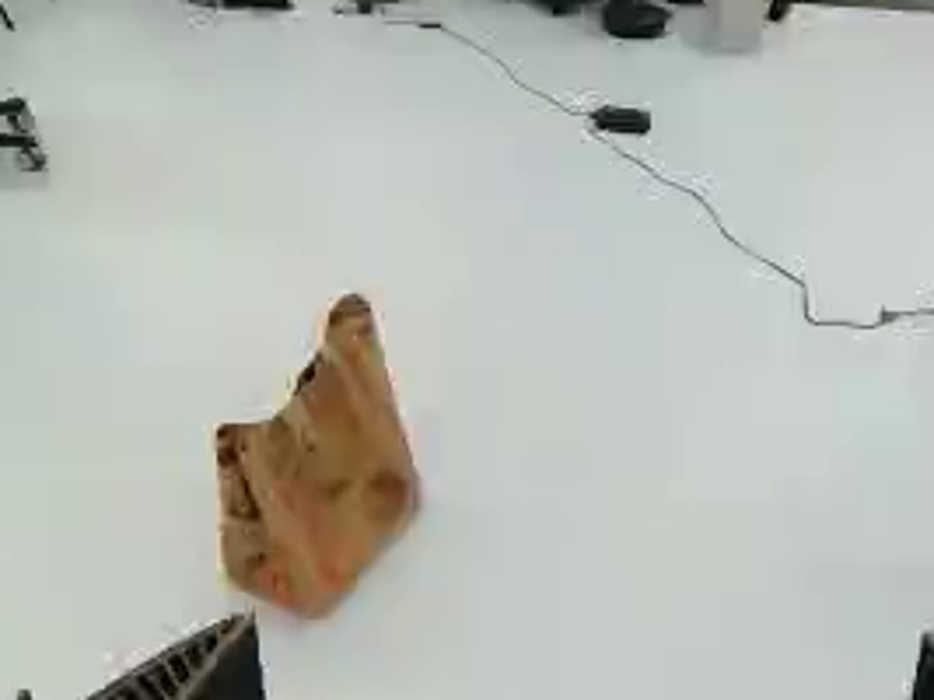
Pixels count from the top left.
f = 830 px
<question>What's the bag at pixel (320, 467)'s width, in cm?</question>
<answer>38.7</answer>
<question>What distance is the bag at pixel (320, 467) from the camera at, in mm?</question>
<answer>1227</answer>
